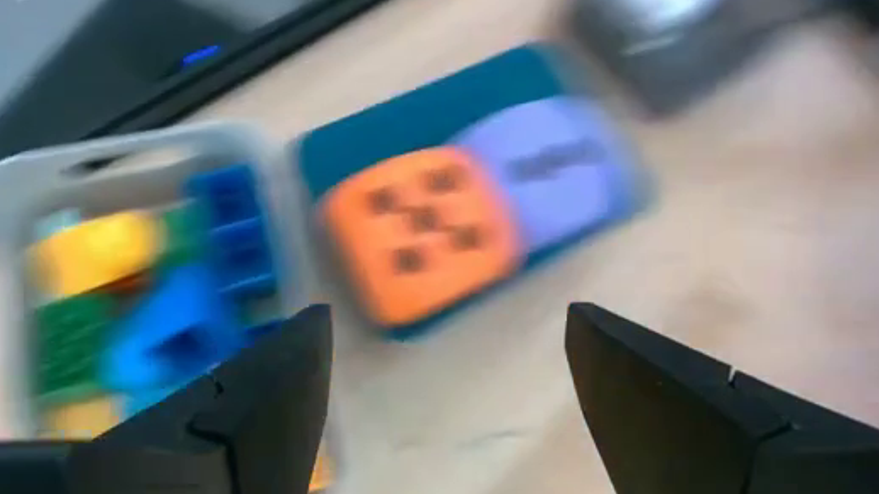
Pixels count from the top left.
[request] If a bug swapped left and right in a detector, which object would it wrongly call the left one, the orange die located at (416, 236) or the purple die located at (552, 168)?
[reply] the purple die
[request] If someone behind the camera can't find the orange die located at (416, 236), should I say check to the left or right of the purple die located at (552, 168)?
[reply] left
